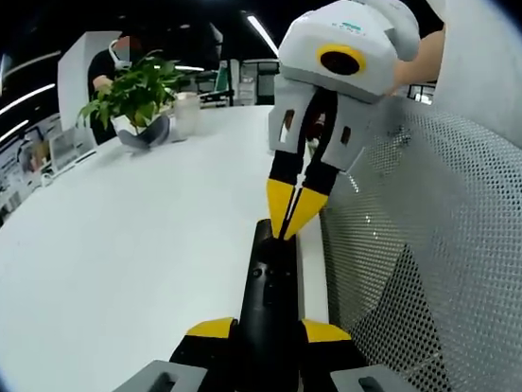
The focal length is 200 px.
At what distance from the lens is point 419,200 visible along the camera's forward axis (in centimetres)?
12.9

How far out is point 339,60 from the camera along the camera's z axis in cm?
9.1

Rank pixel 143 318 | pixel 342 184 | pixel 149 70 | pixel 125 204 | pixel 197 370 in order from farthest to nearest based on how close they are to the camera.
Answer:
pixel 149 70, pixel 125 204, pixel 342 184, pixel 143 318, pixel 197 370

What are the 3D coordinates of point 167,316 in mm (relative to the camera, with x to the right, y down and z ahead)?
(-72, 88, 118)

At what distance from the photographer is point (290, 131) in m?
0.14

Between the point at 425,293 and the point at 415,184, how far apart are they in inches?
3.67

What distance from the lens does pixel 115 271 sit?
15.1cm

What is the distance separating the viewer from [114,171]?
41.1cm

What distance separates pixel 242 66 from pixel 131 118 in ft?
19.83

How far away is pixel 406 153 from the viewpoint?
0.16 m

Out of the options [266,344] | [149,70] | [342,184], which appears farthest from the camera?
[149,70]

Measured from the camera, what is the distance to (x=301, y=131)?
14.3 cm

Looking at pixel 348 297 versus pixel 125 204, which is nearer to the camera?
pixel 348 297

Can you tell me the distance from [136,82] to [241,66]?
19.726 ft

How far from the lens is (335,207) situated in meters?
0.23

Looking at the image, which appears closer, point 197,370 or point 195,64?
point 197,370

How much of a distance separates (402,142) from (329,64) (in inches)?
4.96

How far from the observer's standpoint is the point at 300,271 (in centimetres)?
15.5

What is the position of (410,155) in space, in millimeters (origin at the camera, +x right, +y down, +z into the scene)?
(143, -45, 150)

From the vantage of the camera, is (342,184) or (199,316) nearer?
(199,316)

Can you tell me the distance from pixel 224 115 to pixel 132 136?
61.8 centimetres

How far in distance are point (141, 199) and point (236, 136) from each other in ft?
1.17

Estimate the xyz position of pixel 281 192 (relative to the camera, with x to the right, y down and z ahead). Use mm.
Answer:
(15, -2, 147)
